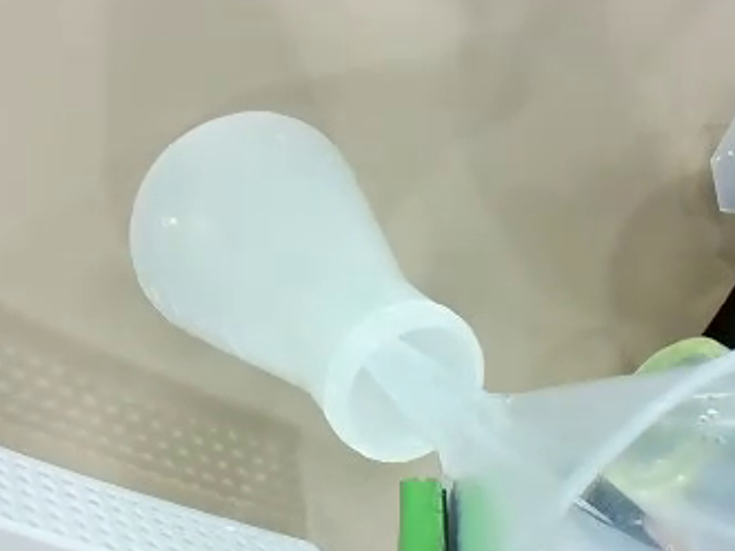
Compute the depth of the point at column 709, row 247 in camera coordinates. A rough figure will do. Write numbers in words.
fifty-one centimetres

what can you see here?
a flask, a funnel, something green, a white perforated item

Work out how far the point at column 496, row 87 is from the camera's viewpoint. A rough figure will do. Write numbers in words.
thirty-nine centimetres

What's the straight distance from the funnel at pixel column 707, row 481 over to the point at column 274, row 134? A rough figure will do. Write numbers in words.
twenty-four centimetres

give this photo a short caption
funnel tip at the mouth of a plastic flask

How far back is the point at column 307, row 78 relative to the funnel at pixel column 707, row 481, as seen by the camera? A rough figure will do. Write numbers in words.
twenty centimetres

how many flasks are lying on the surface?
just one

